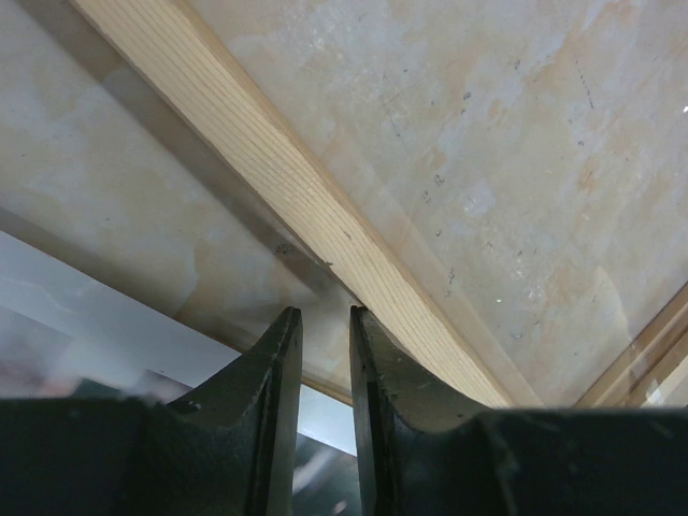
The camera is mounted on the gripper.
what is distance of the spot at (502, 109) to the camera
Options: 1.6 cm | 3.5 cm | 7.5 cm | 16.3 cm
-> 16.3 cm
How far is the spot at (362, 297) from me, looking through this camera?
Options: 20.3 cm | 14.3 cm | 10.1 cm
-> 14.3 cm
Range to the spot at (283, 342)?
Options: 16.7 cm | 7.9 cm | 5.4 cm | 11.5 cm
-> 11.5 cm
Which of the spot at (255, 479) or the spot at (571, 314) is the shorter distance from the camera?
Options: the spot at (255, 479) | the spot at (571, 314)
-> the spot at (255, 479)
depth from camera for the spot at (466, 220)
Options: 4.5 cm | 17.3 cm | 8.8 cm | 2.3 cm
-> 17.3 cm
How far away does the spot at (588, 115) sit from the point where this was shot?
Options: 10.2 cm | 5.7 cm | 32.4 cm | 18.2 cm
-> 18.2 cm
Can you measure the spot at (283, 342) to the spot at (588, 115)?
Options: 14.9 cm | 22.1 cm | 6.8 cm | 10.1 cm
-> 14.9 cm
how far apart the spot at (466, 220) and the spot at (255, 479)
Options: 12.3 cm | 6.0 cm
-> 12.3 cm
